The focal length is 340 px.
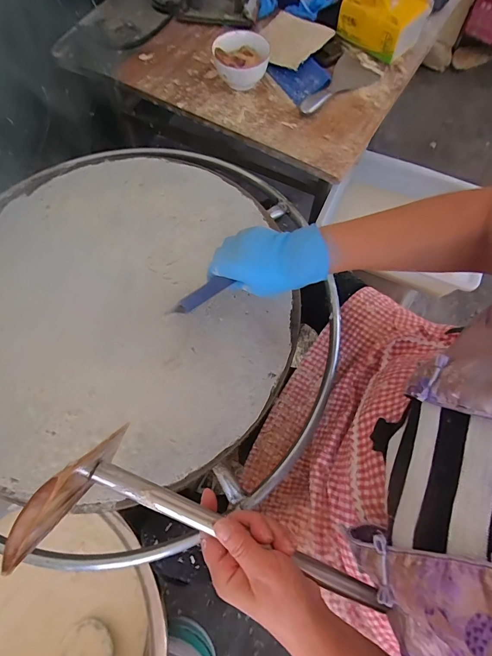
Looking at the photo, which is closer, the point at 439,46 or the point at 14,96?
the point at 14,96

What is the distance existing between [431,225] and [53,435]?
530mm

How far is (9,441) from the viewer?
1.507ft

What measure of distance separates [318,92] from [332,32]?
0.152 m

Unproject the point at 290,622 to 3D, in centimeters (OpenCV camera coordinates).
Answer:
(3.4, 22.5, 26.2)

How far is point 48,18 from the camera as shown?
86.6cm

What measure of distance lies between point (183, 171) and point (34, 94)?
0.702 metres

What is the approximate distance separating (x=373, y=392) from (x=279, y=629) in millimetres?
273

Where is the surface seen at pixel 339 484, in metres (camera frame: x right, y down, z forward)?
(0.124, 0.207, 0.453)

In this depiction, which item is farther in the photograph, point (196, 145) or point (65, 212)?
point (196, 145)

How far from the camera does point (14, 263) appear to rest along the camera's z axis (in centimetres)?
56.5

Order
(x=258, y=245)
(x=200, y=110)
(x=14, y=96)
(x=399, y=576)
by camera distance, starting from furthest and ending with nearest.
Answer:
(x=14, y=96) → (x=200, y=110) → (x=258, y=245) → (x=399, y=576)

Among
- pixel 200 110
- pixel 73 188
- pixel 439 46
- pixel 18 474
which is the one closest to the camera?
pixel 18 474

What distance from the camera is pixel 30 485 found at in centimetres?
43.9

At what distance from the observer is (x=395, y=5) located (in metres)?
0.745

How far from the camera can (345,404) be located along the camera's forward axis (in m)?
0.551

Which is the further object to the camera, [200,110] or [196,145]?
[196,145]

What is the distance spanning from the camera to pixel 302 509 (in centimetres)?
49.2

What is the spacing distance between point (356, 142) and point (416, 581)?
71.1 cm

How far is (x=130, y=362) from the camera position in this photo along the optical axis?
0.492 meters

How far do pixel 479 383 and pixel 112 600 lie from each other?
774 millimetres

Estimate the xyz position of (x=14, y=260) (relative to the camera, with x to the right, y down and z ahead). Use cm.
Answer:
(-38.4, -11.3, 56.7)

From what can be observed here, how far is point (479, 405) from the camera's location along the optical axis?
9.05 inches
